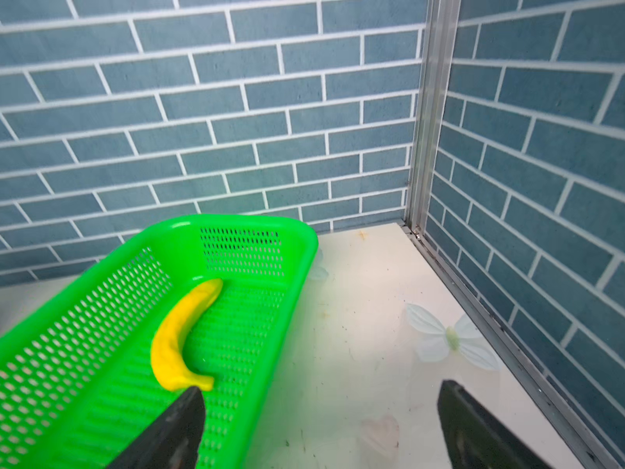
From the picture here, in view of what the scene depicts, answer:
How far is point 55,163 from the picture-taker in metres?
0.434

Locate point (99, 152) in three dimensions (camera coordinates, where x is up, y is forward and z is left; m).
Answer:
(0.122, 0.435, 0.342)

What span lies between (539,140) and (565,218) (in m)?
0.085

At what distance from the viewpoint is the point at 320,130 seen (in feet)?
1.529

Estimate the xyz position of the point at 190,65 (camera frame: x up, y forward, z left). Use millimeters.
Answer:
(228, 396, 177)

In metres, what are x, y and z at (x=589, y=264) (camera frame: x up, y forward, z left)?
(-0.027, 0.253, -0.274)

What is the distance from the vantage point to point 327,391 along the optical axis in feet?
0.910

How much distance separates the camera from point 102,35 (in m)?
0.367

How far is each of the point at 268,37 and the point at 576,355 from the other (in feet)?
1.756

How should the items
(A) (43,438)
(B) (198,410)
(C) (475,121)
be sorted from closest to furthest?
(B) (198,410), (A) (43,438), (C) (475,121)

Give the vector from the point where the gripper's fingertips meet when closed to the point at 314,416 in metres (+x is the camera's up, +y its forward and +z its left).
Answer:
(-0.118, 0.167, -0.001)

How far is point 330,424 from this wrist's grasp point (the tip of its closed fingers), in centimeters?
20.1

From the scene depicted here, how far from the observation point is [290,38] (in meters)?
0.397

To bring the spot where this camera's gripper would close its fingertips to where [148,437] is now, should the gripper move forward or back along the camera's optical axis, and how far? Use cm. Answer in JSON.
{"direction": "back", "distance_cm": 2.3}

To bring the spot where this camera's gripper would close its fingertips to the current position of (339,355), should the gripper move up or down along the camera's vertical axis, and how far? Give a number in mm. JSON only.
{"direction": "down", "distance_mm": 82}

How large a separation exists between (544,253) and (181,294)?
1.613 ft

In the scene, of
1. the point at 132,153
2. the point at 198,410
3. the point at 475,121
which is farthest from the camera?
the point at 132,153

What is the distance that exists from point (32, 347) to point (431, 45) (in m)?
0.613

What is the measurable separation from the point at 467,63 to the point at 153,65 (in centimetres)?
45.2

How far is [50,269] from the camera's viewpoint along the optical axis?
20.57 inches

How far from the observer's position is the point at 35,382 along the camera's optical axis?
0.845 ft

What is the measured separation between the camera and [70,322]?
286mm

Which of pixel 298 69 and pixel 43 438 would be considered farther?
pixel 298 69

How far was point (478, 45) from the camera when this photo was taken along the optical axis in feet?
1.190

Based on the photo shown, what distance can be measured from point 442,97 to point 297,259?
1.143 feet

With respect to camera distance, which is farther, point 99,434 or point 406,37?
point 406,37

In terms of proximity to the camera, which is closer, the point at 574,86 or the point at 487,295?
the point at 574,86
